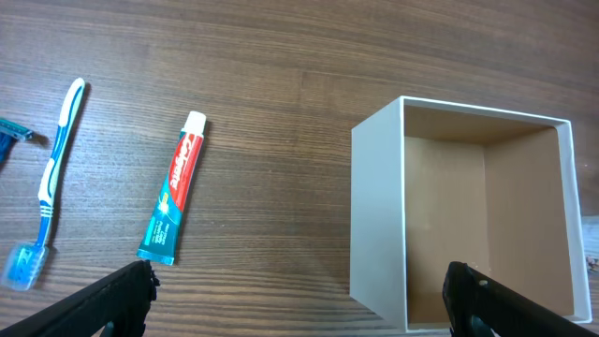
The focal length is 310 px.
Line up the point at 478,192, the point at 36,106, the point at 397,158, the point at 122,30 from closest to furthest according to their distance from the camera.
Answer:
the point at 397,158 < the point at 36,106 < the point at 122,30 < the point at 478,192

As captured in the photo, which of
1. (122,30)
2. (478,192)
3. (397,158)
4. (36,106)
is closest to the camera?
(397,158)

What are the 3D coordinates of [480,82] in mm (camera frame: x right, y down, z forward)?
(240, -115, 402)

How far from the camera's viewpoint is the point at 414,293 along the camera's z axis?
0.335 m

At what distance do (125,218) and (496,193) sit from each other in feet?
1.325

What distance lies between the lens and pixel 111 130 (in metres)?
0.289

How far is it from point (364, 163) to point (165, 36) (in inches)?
9.61

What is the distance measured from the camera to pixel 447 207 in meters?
0.361

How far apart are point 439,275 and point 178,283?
0.281 meters

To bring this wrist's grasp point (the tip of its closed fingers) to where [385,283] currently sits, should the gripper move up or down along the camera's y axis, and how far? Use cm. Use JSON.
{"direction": "down", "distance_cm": 5.9}

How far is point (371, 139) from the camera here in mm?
293

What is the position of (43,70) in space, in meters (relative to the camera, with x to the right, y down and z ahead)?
(-0.242, -0.093, 0.283)

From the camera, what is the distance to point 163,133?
30.0 cm

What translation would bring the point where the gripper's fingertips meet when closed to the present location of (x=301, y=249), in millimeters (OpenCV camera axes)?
(2, 49, 220)

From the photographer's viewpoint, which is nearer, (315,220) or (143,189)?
(143,189)

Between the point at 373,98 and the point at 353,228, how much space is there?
6.11 inches

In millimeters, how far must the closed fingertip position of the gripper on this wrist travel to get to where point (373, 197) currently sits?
195

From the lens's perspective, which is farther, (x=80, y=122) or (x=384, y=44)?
(x=384, y=44)

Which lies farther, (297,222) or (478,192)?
(478,192)

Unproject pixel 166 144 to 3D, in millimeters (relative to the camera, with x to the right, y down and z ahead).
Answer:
(-132, -24, 299)

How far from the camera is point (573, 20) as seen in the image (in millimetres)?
461

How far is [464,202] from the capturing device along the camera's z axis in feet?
1.205

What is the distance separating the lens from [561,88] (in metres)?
0.436

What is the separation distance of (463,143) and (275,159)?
239 millimetres

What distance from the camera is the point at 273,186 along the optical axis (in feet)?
1.041

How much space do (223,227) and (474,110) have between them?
0.263 metres

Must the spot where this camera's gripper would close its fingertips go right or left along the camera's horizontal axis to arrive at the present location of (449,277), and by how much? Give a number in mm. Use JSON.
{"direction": "right", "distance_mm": 47}
